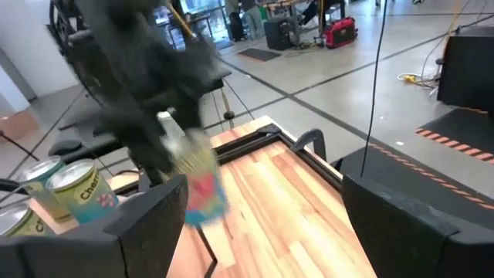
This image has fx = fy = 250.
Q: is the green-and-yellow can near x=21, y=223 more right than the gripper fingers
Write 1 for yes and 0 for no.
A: 0
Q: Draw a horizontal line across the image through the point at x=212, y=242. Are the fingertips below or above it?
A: above
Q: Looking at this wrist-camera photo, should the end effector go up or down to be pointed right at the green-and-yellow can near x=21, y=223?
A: down
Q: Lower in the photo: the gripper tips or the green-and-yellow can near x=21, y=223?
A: the green-and-yellow can near x=21, y=223
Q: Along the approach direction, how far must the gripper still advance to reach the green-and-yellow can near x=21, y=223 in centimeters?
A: 15.3
